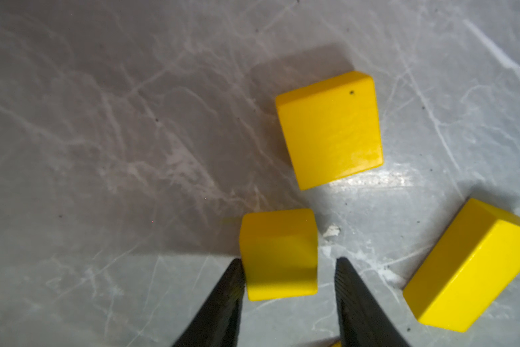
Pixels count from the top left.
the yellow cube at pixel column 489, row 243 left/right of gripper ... Right
